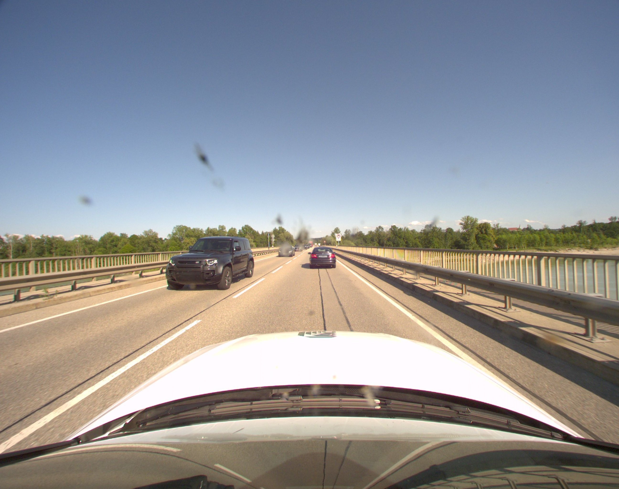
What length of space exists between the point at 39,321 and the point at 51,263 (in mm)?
4208

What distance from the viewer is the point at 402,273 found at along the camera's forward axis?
33.3 feet

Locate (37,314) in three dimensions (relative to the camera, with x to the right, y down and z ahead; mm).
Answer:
(-6193, 1573, 5191)

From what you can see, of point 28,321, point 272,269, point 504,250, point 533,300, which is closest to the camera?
point 533,300

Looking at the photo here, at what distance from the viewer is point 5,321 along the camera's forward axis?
4733 mm

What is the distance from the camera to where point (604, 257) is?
154 inches

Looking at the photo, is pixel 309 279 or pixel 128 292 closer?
pixel 128 292

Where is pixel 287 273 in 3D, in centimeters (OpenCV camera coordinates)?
(-138, 158, 1214)

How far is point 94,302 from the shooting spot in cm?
619

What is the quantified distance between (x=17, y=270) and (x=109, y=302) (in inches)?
120

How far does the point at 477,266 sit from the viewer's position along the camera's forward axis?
6.94m

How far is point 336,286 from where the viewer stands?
829 cm

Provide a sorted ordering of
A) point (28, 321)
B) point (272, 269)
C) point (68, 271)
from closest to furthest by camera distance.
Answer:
point (28, 321) → point (68, 271) → point (272, 269)

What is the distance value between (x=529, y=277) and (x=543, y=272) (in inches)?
13.7

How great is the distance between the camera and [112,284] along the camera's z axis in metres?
8.35

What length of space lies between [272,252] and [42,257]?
3087 cm

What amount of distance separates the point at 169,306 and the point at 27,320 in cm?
252

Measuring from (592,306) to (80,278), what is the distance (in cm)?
1134

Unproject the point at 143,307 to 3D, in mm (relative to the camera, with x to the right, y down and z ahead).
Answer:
(-4191, 1564, 5696)

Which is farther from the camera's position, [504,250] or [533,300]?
[504,250]

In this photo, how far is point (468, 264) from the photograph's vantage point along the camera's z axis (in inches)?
292

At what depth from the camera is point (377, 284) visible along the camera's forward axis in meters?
8.65

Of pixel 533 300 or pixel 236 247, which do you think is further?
pixel 236 247
